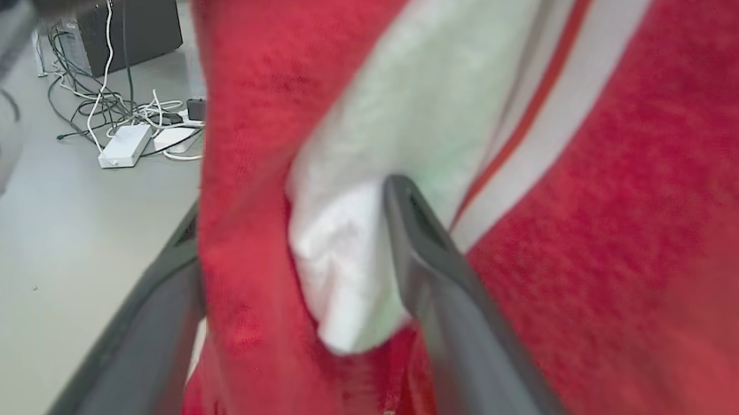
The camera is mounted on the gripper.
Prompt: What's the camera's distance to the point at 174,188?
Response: approx. 102.5 centimetres

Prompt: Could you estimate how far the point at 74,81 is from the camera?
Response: approx. 155.3 centimetres

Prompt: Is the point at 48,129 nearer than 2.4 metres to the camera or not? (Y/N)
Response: Y

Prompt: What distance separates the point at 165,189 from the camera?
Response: approx. 102.3 centimetres

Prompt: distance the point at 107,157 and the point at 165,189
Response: approx. 23.6 centimetres

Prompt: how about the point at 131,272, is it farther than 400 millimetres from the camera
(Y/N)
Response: Y

